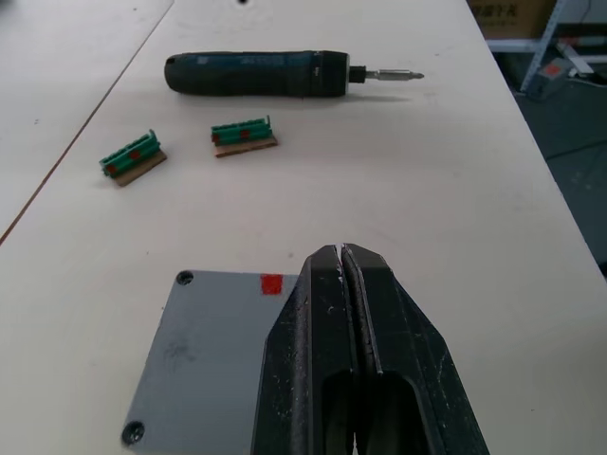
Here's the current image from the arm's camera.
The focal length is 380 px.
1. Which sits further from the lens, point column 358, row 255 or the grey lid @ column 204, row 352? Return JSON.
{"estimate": "grey lid @ column 204, row 352"}
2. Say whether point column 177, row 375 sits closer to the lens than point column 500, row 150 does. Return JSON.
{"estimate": true}
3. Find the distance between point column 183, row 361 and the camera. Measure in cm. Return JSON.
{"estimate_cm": 13.9}
